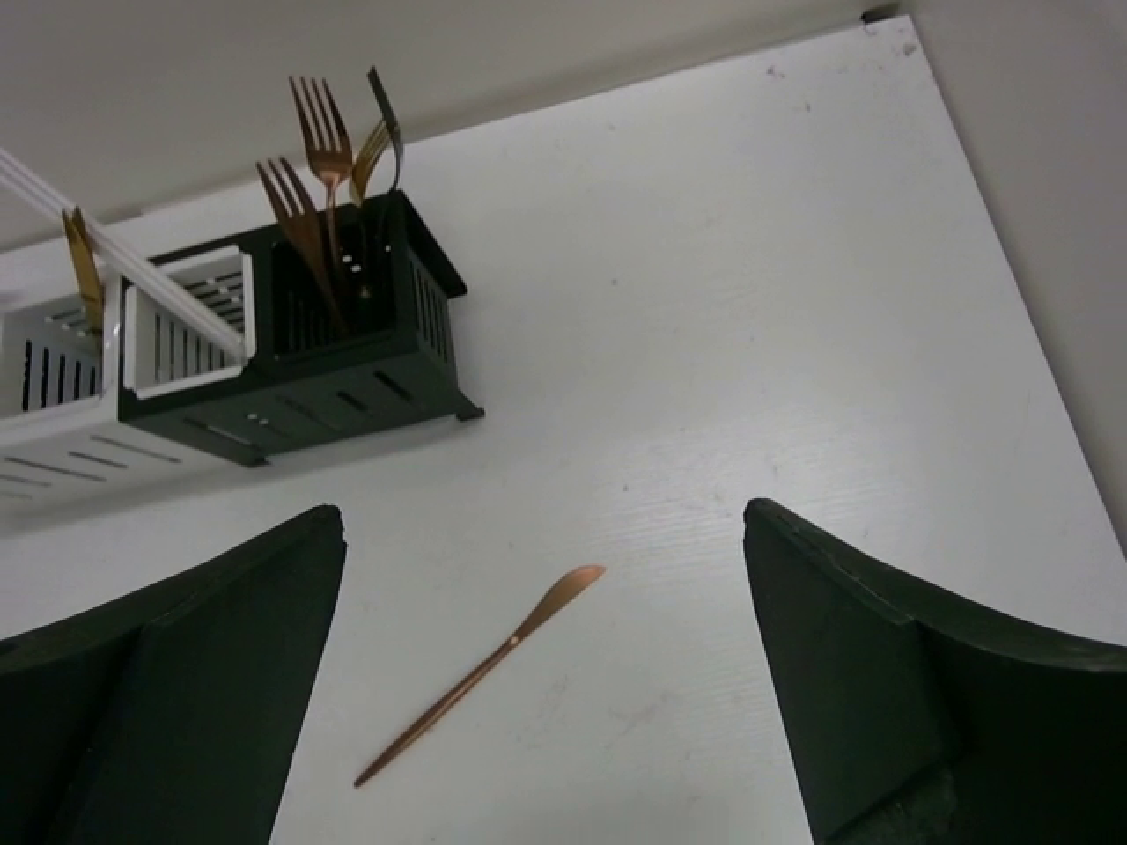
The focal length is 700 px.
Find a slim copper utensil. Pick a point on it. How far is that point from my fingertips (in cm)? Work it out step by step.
Where the fingertips would meet: at (542, 517), depth ≈ 14.9 cm
Slim copper utensil: at (585, 576), depth ≈ 46.0 cm
Ahead = object depth − fingertip depth = 46.0 − 14.9 = 31.1 cm
Right of the fingertips ≈ 1.7 cm
Down from the fingertips ≈ 7.9 cm
Distance = √(ahead² + right² + down²) = √(31.1² + 1.7² + 7.9²) = 32.1 cm
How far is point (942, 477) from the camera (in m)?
0.438
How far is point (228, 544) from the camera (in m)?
0.510
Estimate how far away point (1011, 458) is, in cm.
43.4
